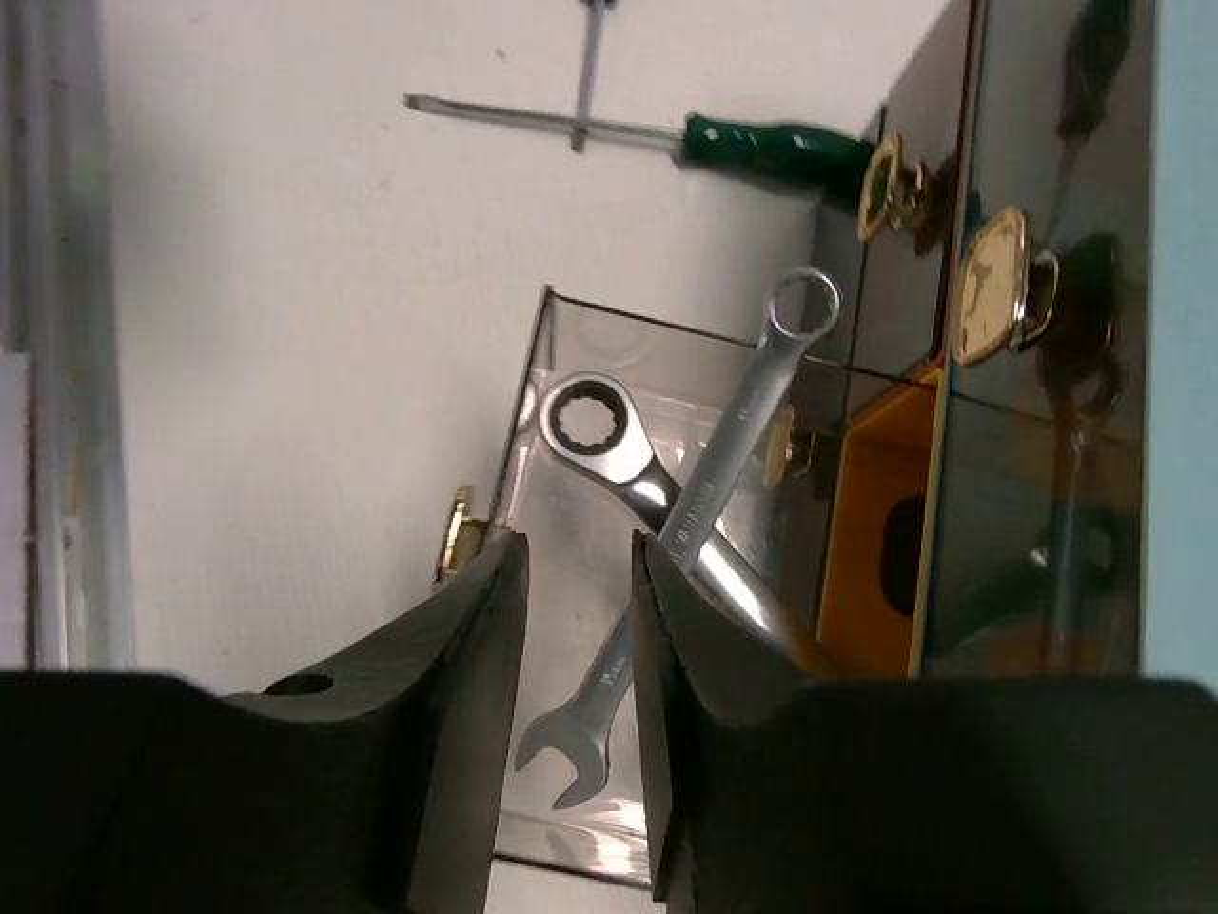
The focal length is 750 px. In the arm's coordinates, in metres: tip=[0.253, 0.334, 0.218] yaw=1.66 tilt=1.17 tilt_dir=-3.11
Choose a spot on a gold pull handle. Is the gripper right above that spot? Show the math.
Gold pull handle: at (779, 448)
Where the gripper would land: (532, 624)
Error right in the picture ≈ 0.104 m
Error up in the picture ≈ 0.074 m
Picture right, in the arm's axes = (cos(yaw), sin(yaw)) = (cos(1.66), sin(1.66)) = (-0.089, 0.996)
Picture up, in the arm's axes = (-sin(yaw), cos(yaw)) = (-0.996, -0.089)
Move = error right × picture right + error up × picture up = 0.104 × (-0.089, 0.996) + 0.074 × (-0.996, -0.089) = (-0.083, 0.097) m
New position = tip + move = (0.253, 0.334) + (-0.083, 0.097) = (0.170, 0.431) m
Length of the move = √((-0.083)² + 0.097²) = 0.128 m
Lined up (within 0.02 m)? 0.128 ≥ 0.02, so no
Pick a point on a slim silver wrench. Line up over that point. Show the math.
Slim silver wrench: at (752, 400)
Where the gripper would land: (532, 624)
Error right in the picture ≈ 0.059 m
Error up in the picture ≈ 0.059 m
Picture right, in the arm's axes = (cos(yaw), sin(yaw)) = (cos(1.66), sin(1.66)) = (-0.089, 0.996)
Picture up, in the arm's axes = (-sin(yaw), cos(yaw)) = (-0.996, -0.089)
Move = error right × picture right + error up × picture up = 0.059 × (-0.089, 0.996) + 0.059 × (-0.996, -0.089) = (-0.064, 0.054) m
New position = tip + move = (0.253, 0.334) + (-0.064, 0.054) = (0.189, 0.388) m
Length of the move = √((-0.064)² + 0.054²) = 0.084 m
Lined up to begin with (within 0.02 m)? 0.084 ≥ 0.02, so no
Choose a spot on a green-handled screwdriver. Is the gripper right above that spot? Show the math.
Green-handled screwdriver: at (771, 143)
Where the gripper would land: (532, 624)
Error right in the picture ≈ 0.116 m
Error up in the picture ≈ 0.250 m
Picture right, in the arm's axes = (cos(yaw), sin(yaw)) = (cos(1.66), sin(1.66)) = (-0.089, 0.996)
Picture up, in the arm's axes = (-sin(yaw), cos(yaw)) = (-0.996, -0.089)
Move = error right × picture right + error up × picture up = 0.116 × (-0.089, 0.996) + 0.250 × (-0.996, -0.089) = (-0.259, 0.093) m
New position = tip + move = (0.253, 0.334) + (-0.259, 0.093) = (-0.006, 0.427) m
Length of the move = √((-0.259)² + 0.093²) = 0.275 m
Lined up (within 0.02 m)? 0.275 ≥ 0.02, so no
